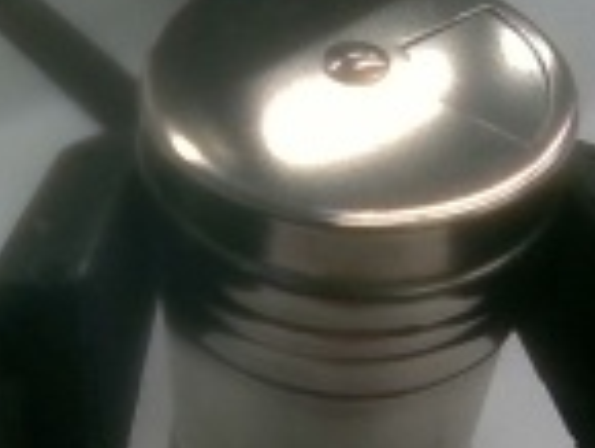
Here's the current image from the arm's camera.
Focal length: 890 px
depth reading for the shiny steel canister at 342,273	6.4 centimetres
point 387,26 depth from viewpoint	7.5 centimetres
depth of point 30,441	7.3 centimetres
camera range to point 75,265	7.0 centimetres
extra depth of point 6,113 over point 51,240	12.3 centimetres
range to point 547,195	6.8 centimetres
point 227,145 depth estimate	6.5 centimetres
